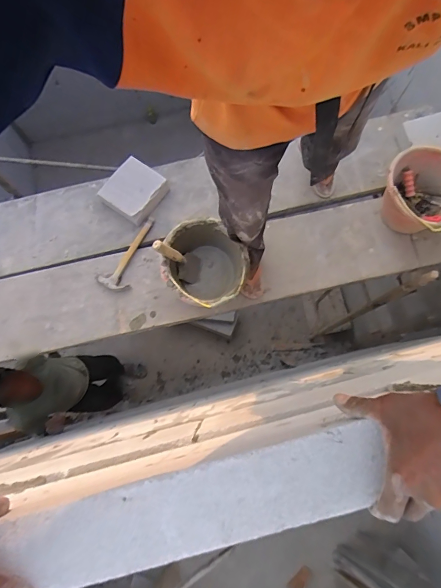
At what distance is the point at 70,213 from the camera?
1.49 metres

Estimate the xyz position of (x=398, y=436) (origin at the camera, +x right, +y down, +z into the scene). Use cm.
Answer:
(15.7, 12.6, 32.1)

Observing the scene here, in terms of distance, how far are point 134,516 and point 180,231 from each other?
1003 millimetres

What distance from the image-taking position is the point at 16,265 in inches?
56.78

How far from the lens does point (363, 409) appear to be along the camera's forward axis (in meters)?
0.36

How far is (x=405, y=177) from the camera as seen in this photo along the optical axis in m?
1.36

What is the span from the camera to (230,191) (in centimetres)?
78.5

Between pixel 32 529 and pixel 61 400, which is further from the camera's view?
pixel 61 400

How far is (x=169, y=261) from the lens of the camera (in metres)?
1.26

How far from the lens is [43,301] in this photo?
1409mm

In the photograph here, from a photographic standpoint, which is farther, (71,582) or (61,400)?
(61,400)

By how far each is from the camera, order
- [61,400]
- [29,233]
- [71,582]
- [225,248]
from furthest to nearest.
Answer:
[61,400]
[29,233]
[225,248]
[71,582]

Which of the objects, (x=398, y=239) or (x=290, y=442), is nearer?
(x=290, y=442)

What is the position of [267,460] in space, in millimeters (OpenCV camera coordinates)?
(45, 161, 350)

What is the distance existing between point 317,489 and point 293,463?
0.104 ft

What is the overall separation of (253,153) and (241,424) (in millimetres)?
463

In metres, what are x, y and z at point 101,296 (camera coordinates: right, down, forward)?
(-0.467, 0.011, 1.419)

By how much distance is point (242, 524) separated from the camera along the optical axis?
13.30 inches

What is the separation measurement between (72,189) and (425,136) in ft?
4.70

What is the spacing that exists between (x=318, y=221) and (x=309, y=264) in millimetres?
184

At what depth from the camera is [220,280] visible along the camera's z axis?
4.348ft

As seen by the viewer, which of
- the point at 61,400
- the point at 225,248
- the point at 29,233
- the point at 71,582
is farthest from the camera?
the point at 61,400

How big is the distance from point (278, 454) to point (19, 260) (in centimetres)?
142.3
